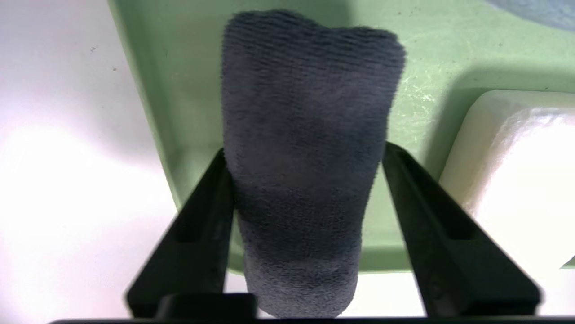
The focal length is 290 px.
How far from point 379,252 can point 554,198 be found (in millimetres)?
82

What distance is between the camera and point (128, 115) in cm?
12.3

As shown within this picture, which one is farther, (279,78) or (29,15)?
(29,15)

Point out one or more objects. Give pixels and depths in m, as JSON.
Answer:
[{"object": "rolled dark grey towel", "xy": [306, 148], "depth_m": 0.084}]

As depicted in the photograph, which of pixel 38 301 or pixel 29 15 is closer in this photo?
pixel 29 15

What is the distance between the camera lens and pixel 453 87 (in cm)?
11.4

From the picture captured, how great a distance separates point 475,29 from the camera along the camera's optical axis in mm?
103

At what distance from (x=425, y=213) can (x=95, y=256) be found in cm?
18.1

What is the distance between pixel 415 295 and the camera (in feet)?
0.63

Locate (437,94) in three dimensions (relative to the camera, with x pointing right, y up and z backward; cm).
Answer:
(6.1, 2.6, -11.6)

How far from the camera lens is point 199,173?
13.5 cm

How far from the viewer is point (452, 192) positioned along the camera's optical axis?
0.12 metres

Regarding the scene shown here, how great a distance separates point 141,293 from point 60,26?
0.329 ft

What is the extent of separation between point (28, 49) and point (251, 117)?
9.5cm

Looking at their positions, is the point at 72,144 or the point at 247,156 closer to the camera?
the point at 247,156

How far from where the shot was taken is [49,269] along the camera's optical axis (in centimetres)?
17.8

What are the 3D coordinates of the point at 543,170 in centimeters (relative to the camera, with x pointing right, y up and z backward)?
(9.3, -0.4, -10.3)

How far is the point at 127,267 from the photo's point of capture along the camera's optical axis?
0.578ft
